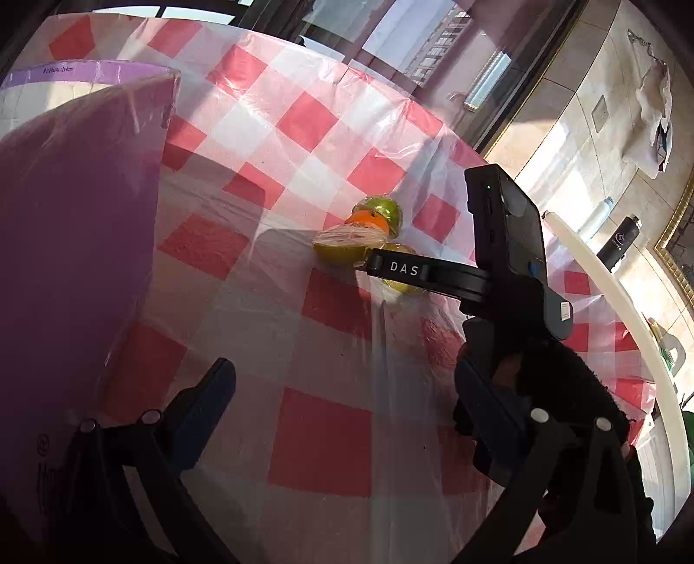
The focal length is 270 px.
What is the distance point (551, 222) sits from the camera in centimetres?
53.9

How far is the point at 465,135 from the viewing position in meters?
0.53

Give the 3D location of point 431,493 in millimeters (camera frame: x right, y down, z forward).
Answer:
(53, 129, 123)

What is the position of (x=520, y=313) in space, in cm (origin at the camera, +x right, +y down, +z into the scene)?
(9.0, 1.4, 11.6)

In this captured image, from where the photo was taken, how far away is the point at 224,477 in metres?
0.09

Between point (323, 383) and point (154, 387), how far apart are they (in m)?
0.10

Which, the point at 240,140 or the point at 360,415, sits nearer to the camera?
the point at 360,415

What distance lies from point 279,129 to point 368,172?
0.390ft

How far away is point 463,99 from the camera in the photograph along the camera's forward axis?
136.8 cm

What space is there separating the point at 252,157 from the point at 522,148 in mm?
537

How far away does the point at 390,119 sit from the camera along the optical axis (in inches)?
10.56

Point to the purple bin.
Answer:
[74,243]

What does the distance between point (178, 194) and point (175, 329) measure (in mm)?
142

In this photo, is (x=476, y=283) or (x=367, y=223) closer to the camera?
(x=476, y=283)

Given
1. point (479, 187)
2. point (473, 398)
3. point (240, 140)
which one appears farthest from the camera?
point (240, 140)

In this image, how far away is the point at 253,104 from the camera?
23.9cm

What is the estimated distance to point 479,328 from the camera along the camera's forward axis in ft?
0.54

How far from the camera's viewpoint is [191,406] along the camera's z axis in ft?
0.23
